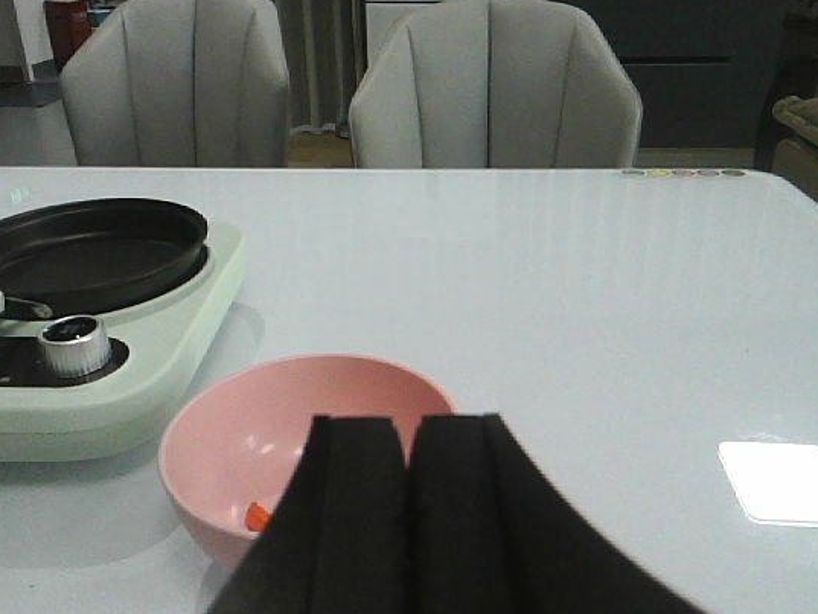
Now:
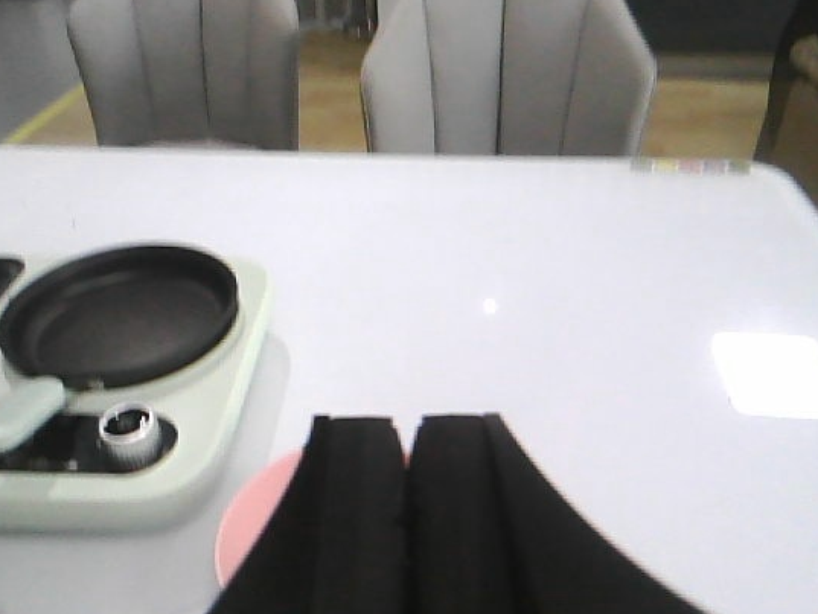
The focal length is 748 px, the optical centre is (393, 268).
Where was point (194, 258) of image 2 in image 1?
[161, 209]
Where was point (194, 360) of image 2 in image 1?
[155, 296]
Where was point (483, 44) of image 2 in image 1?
[470, 91]
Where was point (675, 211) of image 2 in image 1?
[672, 203]
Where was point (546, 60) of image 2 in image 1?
[532, 104]
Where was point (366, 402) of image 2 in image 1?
hidden
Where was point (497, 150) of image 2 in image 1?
hidden
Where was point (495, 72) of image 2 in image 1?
[483, 118]
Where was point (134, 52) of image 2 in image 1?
[126, 113]
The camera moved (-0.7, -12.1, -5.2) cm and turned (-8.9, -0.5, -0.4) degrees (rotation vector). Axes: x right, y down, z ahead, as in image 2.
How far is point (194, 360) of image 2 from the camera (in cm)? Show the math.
Same point in image 1: (155, 296)
Lens distortion: small
Corrected for the turn = (155, 296) rotated by (8.9, 0.5, 0.4) degrees = (161, 178)
Disparity in y = 178 - 360 = -182 px
Pixels from centre = 178 - 268 = -90 px
Depth = (focal length · move down - pixels from centre · move ahead) / disparity = (748 · (-12.1) - (-90) · (-5.2)) / (-182) = (-9050.8 - 468) / (-182) = -9518.8 / (-182) = 52.3 cm
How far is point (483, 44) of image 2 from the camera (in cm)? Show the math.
Same point in image 1: (470, 91)
Lens distortion: small
Corrected for the turn = (470, 91) rotated by (8.9, 0.5, 0.4) degrees = (482, -37)
Disparity in y = -37 - 44 = -81 px
Pixels from centre = -37 - 268 = -305 px
Depth = (focal length · move down - pixels from centre · move ahead) / disparity = (748 · (-12.1) - (-305) · (-5.2)) / (-81) = (-9050.8 - 1586) / (-81) = -10636.8 / (-81) = 131.3 cm
